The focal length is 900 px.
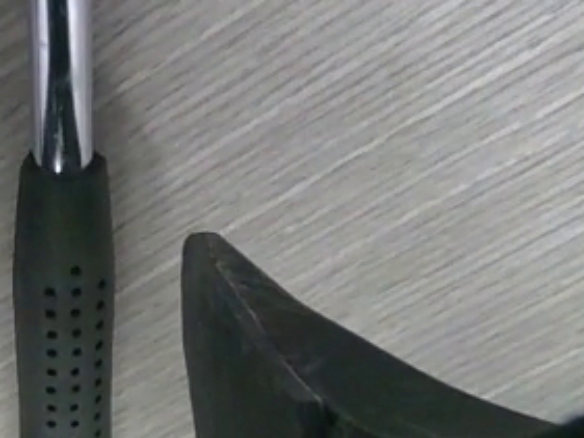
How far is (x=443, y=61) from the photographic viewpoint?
16.8cm

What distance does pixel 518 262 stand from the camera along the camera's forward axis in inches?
7.68

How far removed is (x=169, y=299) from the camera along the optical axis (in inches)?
7.11

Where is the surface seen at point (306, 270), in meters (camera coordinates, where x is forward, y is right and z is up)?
(0.185, 0.002, -0.010)

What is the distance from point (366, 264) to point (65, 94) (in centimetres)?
7.2

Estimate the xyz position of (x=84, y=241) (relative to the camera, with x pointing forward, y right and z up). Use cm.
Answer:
(15.5, -3.6, -0.4)

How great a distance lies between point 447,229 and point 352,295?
0.074 ft

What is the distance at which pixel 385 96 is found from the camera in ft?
0.55

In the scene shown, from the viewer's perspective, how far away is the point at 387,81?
0.549 feet

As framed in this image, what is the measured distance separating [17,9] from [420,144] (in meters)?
0.08

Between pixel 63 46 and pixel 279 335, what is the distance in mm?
68

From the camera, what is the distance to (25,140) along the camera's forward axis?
15.6cm

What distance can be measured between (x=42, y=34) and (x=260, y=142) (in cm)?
4.6

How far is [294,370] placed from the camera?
9.1cm

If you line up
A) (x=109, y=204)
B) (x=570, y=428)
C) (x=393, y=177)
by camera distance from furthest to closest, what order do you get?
(x=393, y=177), (x=109, y=204), (x=570, y=428)

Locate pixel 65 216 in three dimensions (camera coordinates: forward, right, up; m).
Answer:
(0.153, -0.039, 0.000)

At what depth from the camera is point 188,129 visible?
162 mm

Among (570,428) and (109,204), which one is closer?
(570,428)

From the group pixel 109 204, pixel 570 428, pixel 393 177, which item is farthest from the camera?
pixel 393 177

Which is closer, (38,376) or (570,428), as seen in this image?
(570,428)

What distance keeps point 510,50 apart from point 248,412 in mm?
98

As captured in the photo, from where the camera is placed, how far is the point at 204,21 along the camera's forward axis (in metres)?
0.15

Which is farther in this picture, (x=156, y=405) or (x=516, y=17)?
(x=156, y=405)
